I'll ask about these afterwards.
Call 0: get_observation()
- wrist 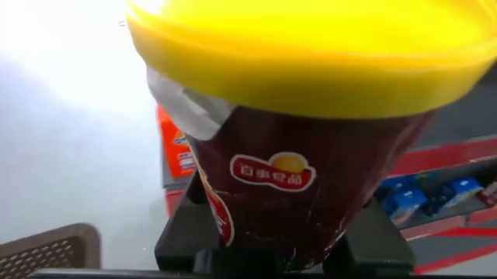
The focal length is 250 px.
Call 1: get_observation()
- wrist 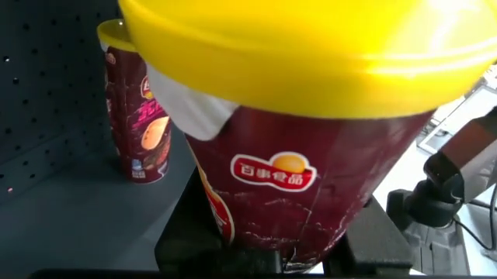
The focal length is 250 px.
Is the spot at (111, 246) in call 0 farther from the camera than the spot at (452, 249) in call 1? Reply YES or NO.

NO

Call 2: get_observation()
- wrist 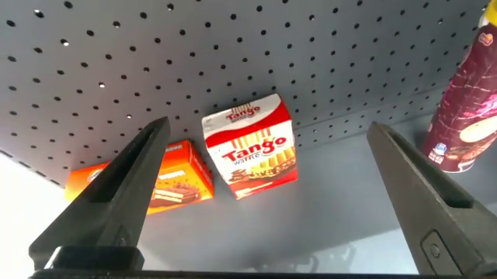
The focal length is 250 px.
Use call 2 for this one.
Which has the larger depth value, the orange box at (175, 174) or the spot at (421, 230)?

the orange box at (175, 174)

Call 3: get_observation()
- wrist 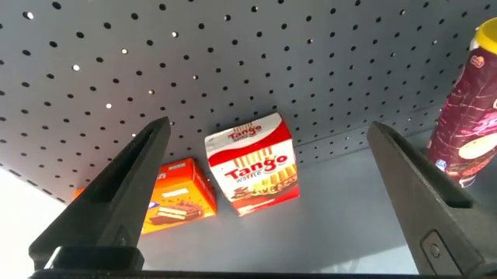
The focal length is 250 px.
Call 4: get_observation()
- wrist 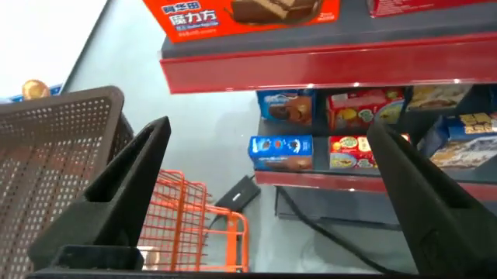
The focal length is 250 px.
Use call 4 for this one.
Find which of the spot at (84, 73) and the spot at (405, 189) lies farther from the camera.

the spot at (84, 73)

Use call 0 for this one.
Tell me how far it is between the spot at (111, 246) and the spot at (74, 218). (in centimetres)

6.5 centimetres

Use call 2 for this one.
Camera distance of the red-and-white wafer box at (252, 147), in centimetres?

30.2 centimetres

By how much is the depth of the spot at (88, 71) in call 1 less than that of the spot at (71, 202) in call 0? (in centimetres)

5.2 centimetres

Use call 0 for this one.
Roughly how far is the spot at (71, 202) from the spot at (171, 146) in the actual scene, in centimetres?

18.9 centimetres

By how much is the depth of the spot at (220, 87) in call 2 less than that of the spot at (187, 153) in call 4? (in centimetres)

91.5 centimetres

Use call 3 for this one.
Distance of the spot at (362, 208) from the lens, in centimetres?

35.9 centimetres

